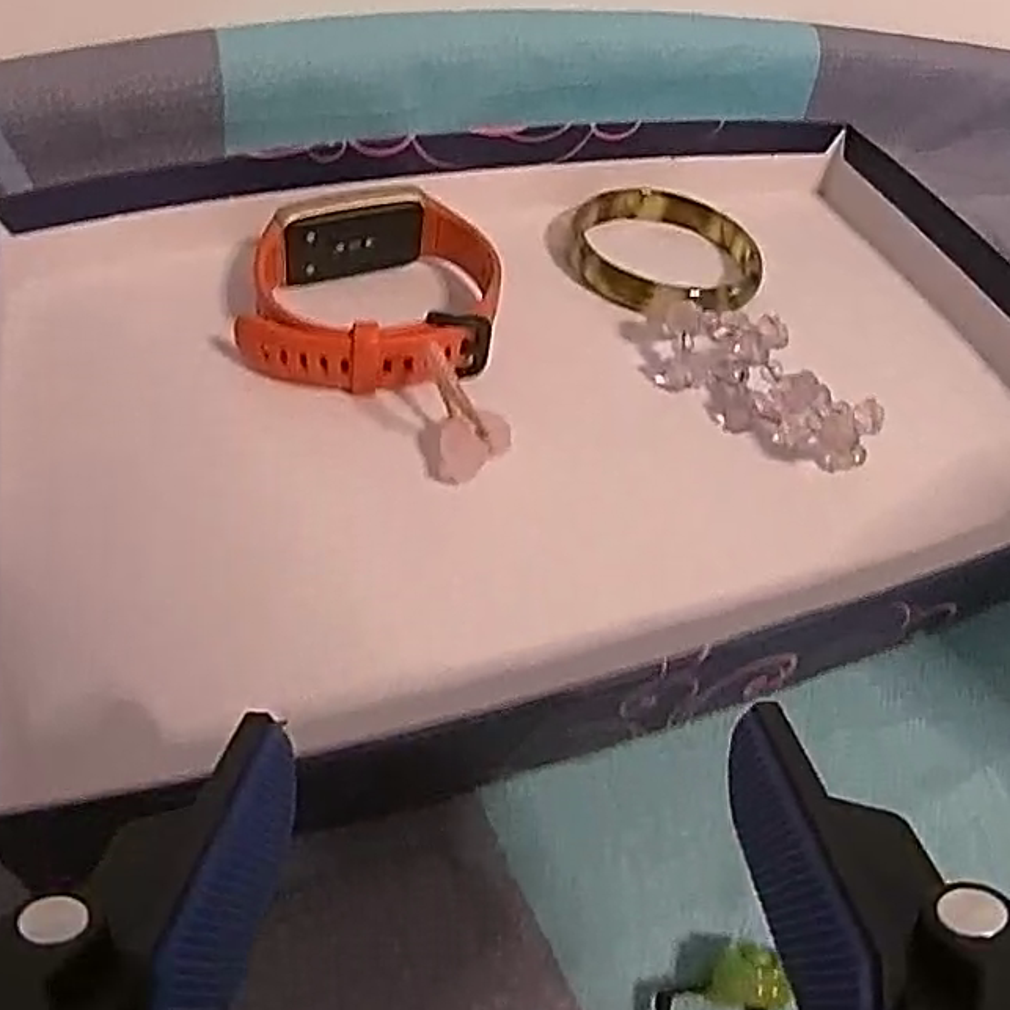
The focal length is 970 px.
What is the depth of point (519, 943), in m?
0.151
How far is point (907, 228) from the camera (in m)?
0.310
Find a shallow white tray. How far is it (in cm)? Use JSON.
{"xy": [208, 542], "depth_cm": 19.9}
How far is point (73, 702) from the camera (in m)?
0.168
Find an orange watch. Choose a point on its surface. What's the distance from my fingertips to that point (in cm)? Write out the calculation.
Where the fingertips would meet: at (505, 733), depth ≈ 13.1 cm
Orange watch: at (313, 245), depth ≈ 25.4 cm
Forward = object depth - fingertip depth = 25.4 - 13.1 = 12.3 cm
Right of the fingertips ≈ -5.3 cm
Down from the fingertips ≈ -9.9 cm
Distance = √(forward² + right² + down²) = √(12.3² + (-5.3)² + (-9.9)²) = 16.7 cm
